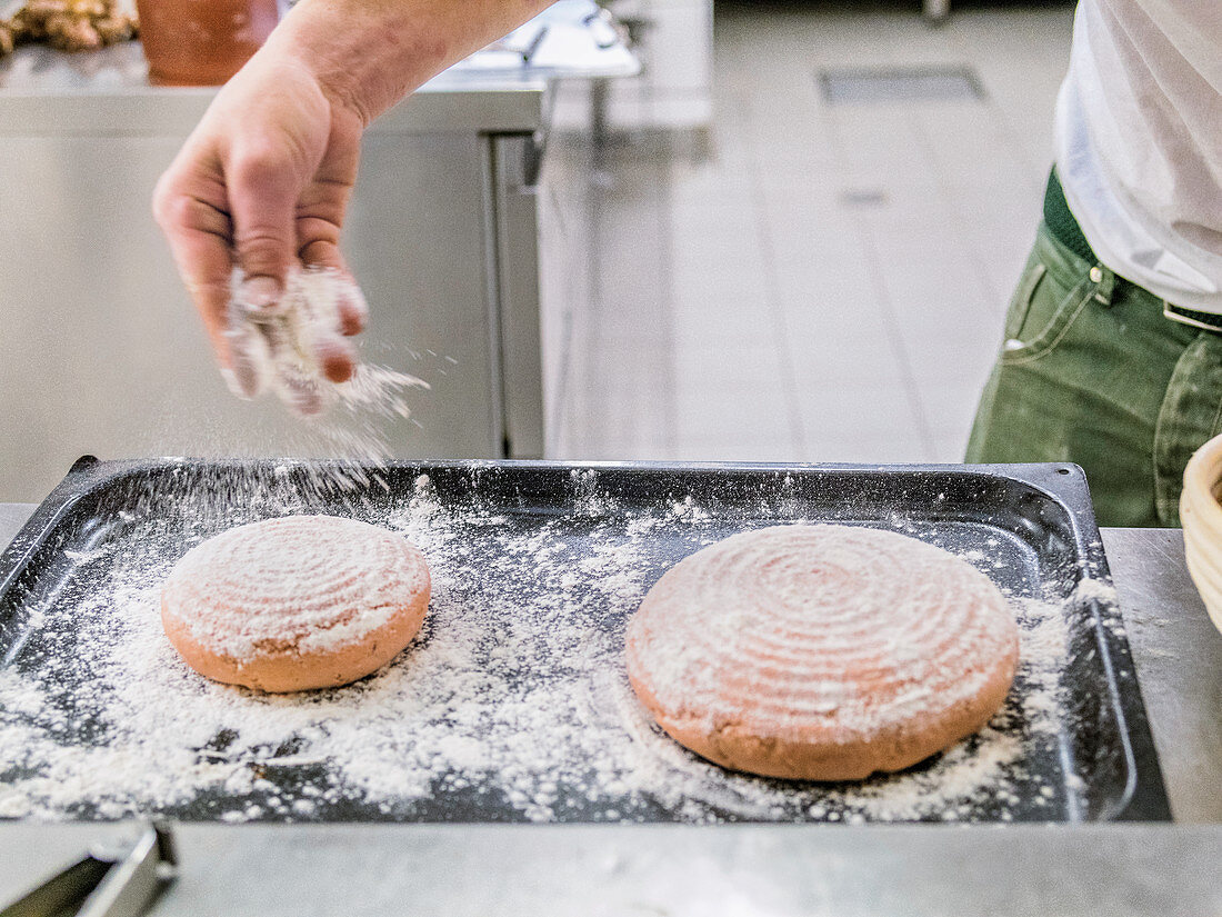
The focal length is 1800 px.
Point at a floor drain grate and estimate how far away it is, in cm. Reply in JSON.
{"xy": [899, 85], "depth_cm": 385.6}
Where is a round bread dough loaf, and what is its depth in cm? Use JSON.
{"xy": [821, 653], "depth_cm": 96.2}
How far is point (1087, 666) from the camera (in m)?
0.97
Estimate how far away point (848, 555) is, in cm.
103.8
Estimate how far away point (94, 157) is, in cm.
161.5
